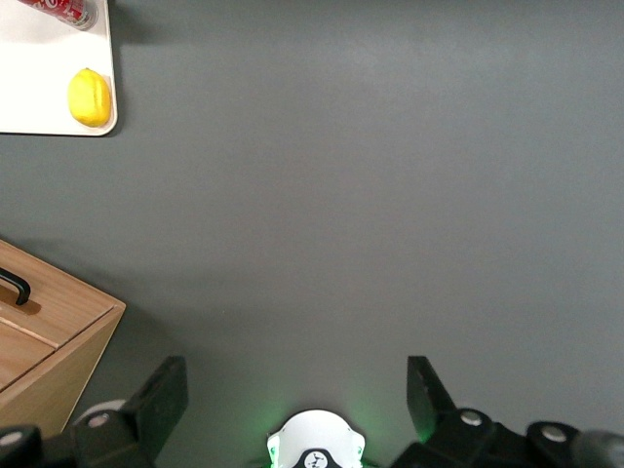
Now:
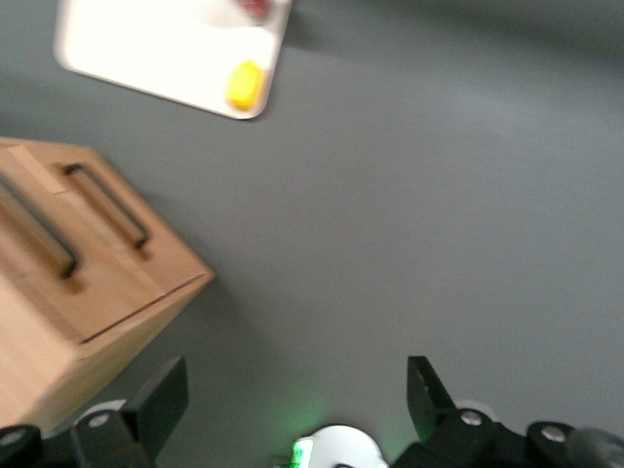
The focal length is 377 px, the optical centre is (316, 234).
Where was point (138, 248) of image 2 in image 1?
[20, 303]
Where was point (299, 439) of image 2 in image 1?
[270, 436]
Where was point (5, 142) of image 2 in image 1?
out of view
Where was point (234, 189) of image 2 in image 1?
[116, 211]
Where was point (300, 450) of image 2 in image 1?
[273, 448]
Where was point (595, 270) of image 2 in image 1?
[492, 189]
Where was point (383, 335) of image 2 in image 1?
[315, 312]
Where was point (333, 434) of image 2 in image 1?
[300, 421]
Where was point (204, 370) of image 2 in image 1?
hidden
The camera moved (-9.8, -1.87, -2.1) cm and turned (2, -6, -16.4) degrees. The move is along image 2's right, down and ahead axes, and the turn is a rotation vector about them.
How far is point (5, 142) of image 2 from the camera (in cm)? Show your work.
Same point in image 1: out of view, so can't triangulate
Depth by eye ≈ 53.8 cm
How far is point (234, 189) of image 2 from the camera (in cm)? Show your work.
Same point in image 1: (116, 211)
Lens distortion: small
With the camera's turn undone = (116, 211) rotated by (-2, 6, 16.4) degrees = (176, 177)
Parallax in x = 176 − 234 = -58 px
Pixels from centre = 176 − 316 = -140 px
Depth = (focal length × move right − pixels from centre × move ahead) / parallax = (377 × (-9.8) − (-140) × (-2.1)) / (-58) = (-3694.6 − 294) / (-58) = -3988.6 / (-58) = 68.8 cm
